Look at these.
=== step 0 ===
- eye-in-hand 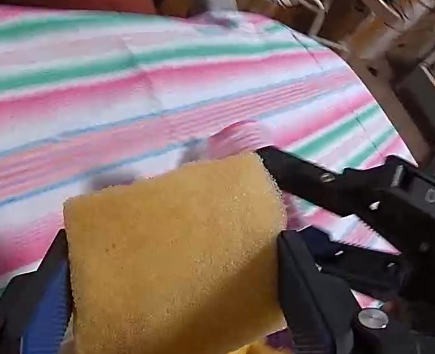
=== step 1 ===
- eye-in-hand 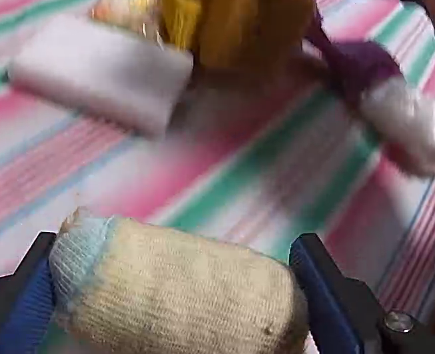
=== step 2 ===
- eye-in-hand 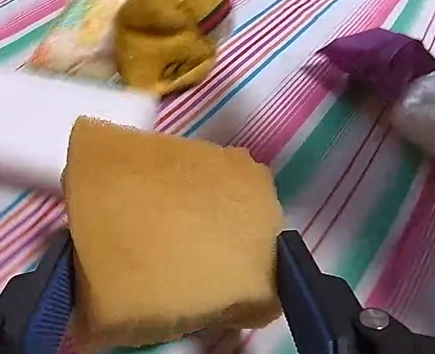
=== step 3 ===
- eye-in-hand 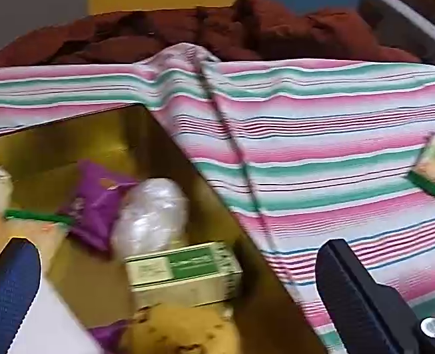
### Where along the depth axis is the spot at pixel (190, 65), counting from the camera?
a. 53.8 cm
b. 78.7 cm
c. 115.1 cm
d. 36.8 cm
a

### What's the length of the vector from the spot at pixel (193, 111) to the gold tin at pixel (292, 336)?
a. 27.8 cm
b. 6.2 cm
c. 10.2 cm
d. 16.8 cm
a

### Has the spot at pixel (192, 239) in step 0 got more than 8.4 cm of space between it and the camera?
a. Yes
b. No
a

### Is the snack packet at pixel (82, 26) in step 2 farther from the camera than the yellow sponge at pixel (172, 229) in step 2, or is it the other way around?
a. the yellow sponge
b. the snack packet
b

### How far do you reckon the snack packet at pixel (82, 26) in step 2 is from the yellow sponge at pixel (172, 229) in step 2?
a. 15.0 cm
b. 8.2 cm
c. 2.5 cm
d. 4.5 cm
a

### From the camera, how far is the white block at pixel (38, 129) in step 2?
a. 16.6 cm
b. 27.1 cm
a

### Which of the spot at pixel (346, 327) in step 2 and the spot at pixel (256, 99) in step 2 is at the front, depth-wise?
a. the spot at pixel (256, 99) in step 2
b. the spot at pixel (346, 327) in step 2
b

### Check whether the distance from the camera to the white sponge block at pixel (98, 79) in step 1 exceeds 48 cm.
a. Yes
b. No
b

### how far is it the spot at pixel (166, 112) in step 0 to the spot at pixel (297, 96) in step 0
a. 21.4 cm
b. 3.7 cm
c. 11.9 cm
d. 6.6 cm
a

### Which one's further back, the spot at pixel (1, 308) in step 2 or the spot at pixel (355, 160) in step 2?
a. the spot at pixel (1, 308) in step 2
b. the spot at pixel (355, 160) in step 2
b

